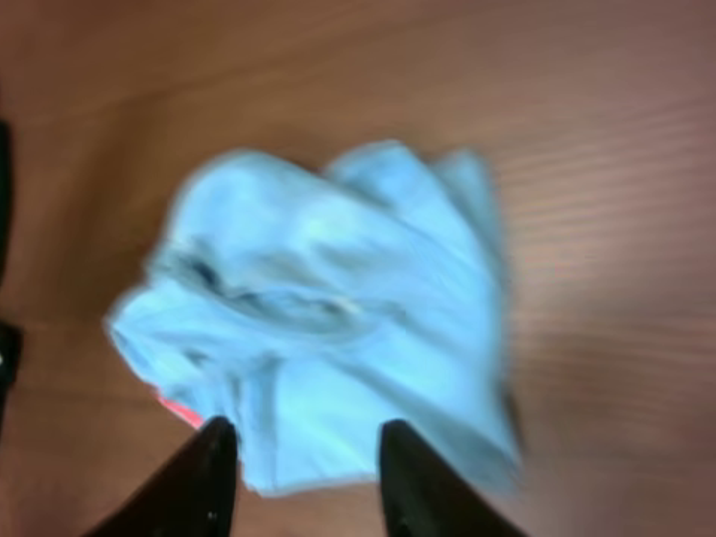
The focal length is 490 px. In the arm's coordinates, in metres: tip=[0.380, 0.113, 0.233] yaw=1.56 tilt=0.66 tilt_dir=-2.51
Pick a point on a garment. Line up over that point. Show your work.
Garment: pixel (308, 322)
Where the gripper would land: (464, 352)
Offset right in the image ≈ -0.095 m
Offset up in the image ≈ 0.017 m
Image right, in the arm's axes = (cos(yaw), sin(yaw)) = (cos(1.56), sin(1.56)) = (0.011, 1.000)
Image up, in the arm's axes = (-sin(yaw), cos(yaw)) = (-1.000, 0.011)
Move = offset right × image right + offset up × image up = -0.095 × (0.011, 1.000) + 0.017 × (-1.000, 0.011) = (-0.018, -0.095) m
New position = tip + move = (0.380, 0.113) + (-0.018, -0.095) = (0.362, 0.018) m
Distance to move = √((-0.018)² + (-0.095)²) = 0.097 m
Lined up before moving (within 0.02 m)? 0.097 ≥ 0.02, so no
